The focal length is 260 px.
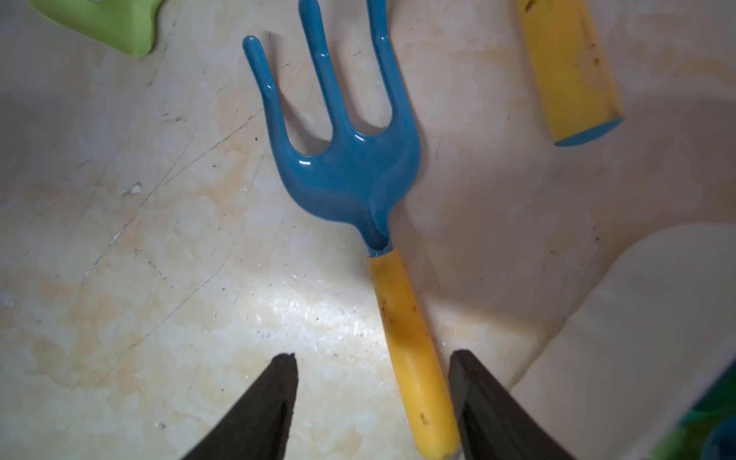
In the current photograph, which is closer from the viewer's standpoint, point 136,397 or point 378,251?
point 378,251

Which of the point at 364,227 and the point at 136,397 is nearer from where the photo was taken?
the point at 364,227

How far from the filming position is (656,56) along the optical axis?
0.414 feet

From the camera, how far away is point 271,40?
0.460ft

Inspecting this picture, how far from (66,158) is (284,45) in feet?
0.486

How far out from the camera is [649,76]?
127 millimetres

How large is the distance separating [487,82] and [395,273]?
0.340ft

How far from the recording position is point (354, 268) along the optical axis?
0.488ft

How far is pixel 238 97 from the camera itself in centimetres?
14.5

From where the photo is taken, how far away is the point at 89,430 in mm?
173

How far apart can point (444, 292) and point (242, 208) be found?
124 millimetres

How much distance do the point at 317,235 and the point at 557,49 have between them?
0.455 feet

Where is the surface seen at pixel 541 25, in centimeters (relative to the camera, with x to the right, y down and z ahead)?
(7.5, -8.2, 11.3)

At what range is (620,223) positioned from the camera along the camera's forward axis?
13.5 centimetres

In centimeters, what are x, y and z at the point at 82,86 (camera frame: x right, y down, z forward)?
(-16.9, -7.7, 15.1)

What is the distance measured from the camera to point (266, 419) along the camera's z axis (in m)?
0.077

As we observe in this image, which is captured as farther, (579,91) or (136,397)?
(136,397)
